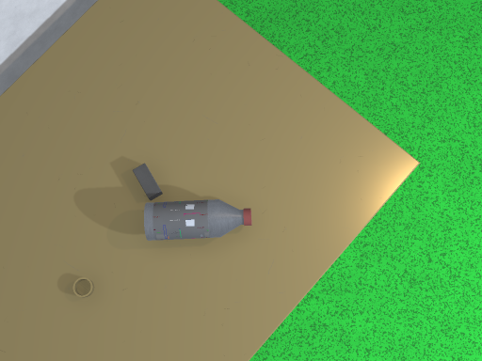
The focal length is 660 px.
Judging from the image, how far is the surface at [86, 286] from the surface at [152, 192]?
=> approx. 199 mm
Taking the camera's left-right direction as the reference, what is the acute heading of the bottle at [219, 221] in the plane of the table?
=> approx. 2°
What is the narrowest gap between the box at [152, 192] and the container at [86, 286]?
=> approx. 172 mm
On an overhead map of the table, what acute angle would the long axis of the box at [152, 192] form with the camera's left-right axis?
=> approx. 59°
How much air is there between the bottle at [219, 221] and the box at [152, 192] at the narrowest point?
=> approx. 12 mm
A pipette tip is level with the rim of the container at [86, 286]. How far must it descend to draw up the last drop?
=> approx. 12 mm
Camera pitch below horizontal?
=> approx. 76°
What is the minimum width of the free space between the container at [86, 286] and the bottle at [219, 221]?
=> approx. 121 mm
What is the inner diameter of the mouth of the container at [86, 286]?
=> approx. 28 mm
